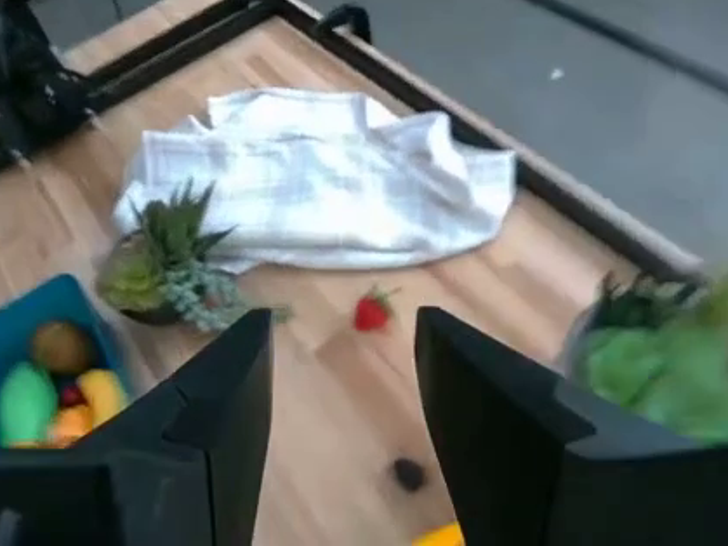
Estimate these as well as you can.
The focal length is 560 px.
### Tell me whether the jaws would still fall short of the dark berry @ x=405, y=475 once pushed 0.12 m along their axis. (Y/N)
Y

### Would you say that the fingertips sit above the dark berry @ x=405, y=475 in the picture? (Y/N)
Y.

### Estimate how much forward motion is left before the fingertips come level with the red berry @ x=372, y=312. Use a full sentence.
Along the gripper's pointing direction, the red berry @ x=372, y=312 lies ahead of the fingertips by 13.9 in.

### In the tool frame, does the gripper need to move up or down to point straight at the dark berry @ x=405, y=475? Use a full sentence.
For pointing at the dark berry @ x=405, y=475, the required vertical shift in the gripper's own frame is down.

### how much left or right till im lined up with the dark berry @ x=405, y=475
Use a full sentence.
The horizontal offset in the image from the tool tip to the dark berry @ x=405, y=475 is 2.9 in right.

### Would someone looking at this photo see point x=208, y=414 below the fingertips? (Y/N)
Y.

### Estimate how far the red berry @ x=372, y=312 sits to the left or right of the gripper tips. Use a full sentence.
Lining my fingers up with the red berry @ x=372, y=312 takes a sideways move of 2.2 in right.

